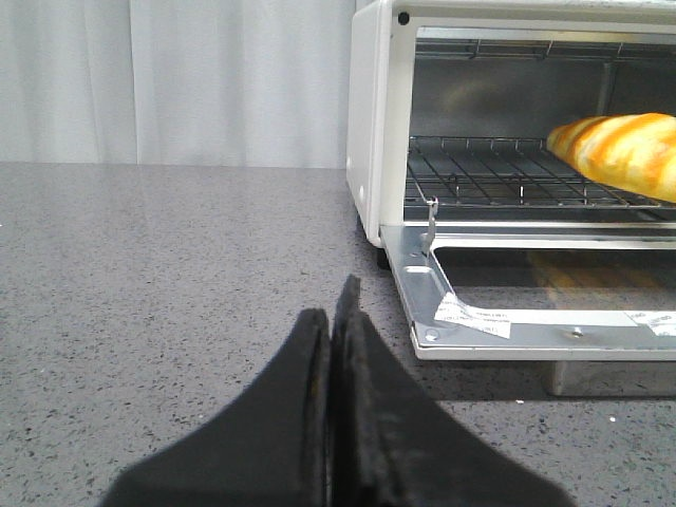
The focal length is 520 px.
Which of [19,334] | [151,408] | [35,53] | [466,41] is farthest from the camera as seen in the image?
[35,53]

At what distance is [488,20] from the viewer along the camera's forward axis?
1.107ft

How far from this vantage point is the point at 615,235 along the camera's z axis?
1.280ft

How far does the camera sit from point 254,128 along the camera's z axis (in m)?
0.74

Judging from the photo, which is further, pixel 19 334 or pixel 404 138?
pixel 404 138

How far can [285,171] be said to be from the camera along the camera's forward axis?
743mm

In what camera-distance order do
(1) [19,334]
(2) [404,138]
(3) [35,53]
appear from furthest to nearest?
(3) [35,53], (2) [404,138], (1) [19,334]

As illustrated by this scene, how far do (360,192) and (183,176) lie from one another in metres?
0.35

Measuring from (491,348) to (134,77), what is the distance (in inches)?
24.82

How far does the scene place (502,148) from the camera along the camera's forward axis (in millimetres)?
611

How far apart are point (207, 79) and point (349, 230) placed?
0.35 meters

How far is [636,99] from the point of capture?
0.56 meters

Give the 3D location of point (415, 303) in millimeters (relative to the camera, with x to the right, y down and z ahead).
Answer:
(42, 40, 284)

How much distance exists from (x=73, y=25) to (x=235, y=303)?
527 mm

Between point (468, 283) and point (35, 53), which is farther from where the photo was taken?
point (35, 53)

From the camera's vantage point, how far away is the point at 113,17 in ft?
2.22

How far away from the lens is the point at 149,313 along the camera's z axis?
0.34 m

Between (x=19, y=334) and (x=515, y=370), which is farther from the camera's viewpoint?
(x=19, y=334)

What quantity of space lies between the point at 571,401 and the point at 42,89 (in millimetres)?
735

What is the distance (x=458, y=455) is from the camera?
0.210 ft

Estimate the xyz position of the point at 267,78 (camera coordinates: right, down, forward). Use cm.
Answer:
(-9.8, -20.9, 71.7)

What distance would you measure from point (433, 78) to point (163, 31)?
1.192 feet

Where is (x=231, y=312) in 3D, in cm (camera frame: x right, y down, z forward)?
(-7.1, 5.5, 34.5)
